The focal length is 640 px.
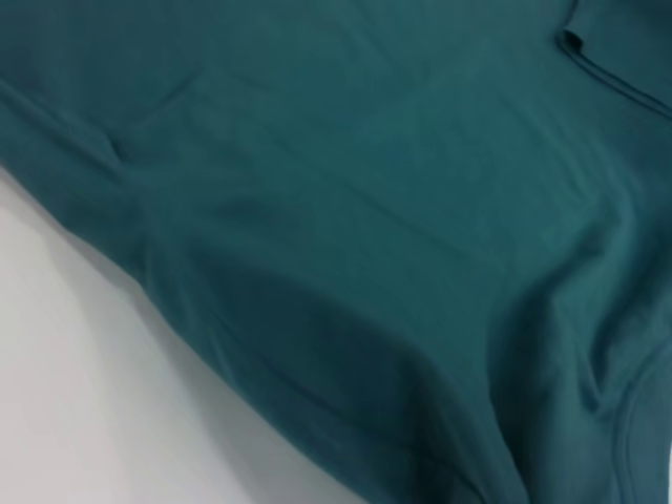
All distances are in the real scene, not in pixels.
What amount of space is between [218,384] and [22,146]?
5.10 inches

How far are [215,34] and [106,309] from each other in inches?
6.15

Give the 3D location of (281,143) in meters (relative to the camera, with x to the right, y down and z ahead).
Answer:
(-0.023, -0.055, 0.315)

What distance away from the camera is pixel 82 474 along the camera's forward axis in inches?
9.02

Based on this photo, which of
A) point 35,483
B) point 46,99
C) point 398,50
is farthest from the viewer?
point 398,50

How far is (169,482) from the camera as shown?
0.236 m

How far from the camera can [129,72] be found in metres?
0.302

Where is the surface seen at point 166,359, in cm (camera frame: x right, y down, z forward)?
(-6.5, 4.2, 25.9)

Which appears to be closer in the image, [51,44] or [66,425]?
[66,425]

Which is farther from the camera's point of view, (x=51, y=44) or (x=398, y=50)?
(x=398, y=50)

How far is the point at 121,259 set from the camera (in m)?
0.267

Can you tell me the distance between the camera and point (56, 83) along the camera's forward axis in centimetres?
28.7

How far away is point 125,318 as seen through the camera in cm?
26.1

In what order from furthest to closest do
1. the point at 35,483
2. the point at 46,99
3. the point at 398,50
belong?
the point at 398,50, the point at 46,99, the point at 35,483

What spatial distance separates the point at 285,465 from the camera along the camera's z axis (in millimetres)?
253

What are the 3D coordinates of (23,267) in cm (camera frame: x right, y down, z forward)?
(-12.1, 0.5, 25.7)

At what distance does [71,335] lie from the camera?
251 millimetres

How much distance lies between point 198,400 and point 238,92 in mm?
154

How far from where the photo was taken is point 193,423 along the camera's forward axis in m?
0.250

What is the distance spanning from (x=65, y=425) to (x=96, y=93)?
14.6 cm

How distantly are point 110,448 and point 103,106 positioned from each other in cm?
14.9

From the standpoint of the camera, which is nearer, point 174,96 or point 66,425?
point 66,425

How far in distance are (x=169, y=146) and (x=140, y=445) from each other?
131mm
